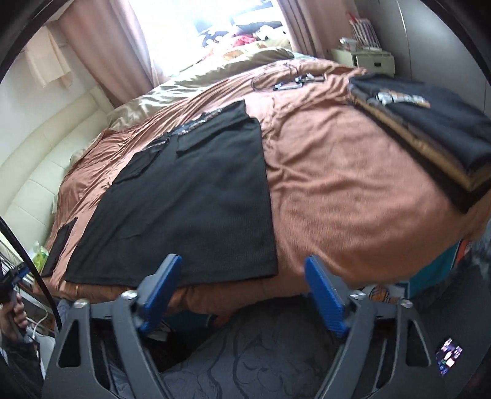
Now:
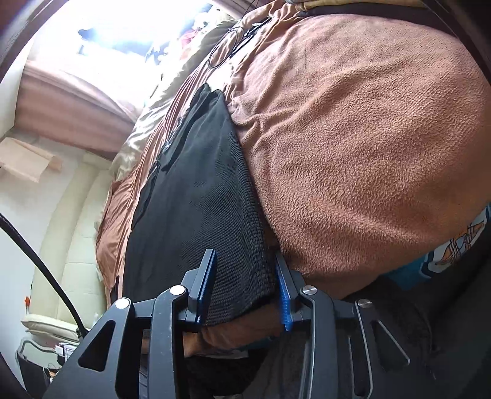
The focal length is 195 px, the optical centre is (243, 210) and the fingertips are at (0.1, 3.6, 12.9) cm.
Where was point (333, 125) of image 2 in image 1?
[327, 202]
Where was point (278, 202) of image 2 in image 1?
[279, 229]
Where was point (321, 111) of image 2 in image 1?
[324, 191]
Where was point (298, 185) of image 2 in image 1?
[295, 225]
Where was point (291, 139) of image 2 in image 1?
[300, 197]
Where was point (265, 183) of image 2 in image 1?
[277, 215]
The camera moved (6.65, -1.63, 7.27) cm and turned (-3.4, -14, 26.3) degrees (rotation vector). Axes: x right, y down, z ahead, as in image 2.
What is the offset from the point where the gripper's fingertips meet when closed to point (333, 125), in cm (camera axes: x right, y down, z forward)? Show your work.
Match in image 1: (327, 202)
Lens distortion: too large to triangulate
Estimated depth ~ 11.8 cm
Right of the camera ~ 6.4 cm
Down from the camera ~ -6.0 cm
Offset = (right, down, depth) - fingertips = (6.4, -6.0, 11.8) - (0.1, 3.6, 12.9) = (6.3, -9.6, -1.1) cm
Between the fingers? no
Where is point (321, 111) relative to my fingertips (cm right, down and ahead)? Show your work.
Match in image 1: (324, 191)
Lens distortion: too large to triangulate
Estimated depth ~ 12.8 cm
Right of the camera ~ 6.0 cm
Down from the camera ~ -7.7 cm
Offset = (right, down, depth) - fingertips = (6.0, -7.7, 12.8) - (0.1, 3.6, 12.9) = (5.9, -11.3, -0.1) cm
Between the fingers? no
